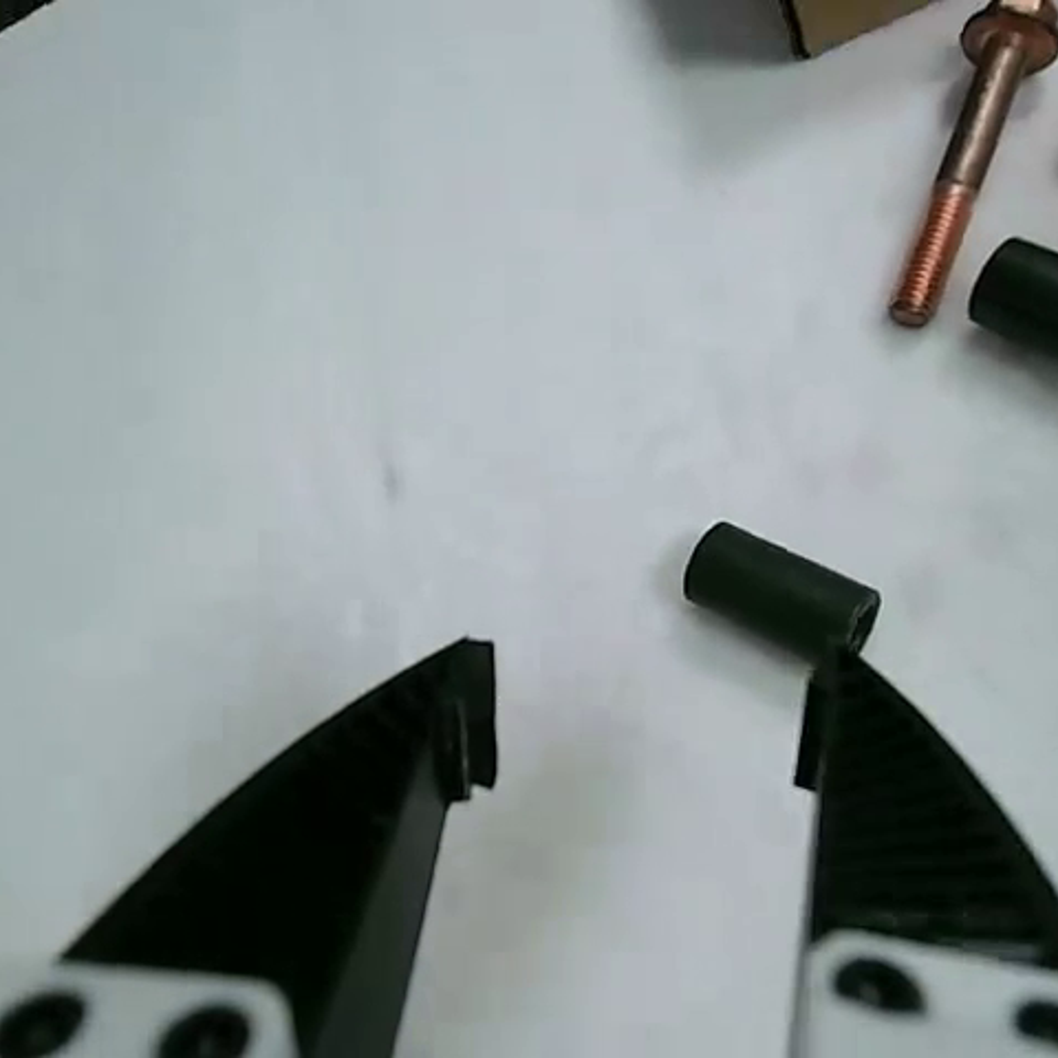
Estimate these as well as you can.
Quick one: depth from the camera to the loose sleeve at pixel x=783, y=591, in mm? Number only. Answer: 183
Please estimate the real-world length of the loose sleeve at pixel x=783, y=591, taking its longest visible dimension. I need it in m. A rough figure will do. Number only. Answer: 0.04
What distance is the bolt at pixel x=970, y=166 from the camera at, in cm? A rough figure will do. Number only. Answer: 21
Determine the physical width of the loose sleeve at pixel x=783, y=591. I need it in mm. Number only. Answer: 17
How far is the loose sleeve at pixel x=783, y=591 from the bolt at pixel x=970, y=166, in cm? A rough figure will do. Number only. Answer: 10
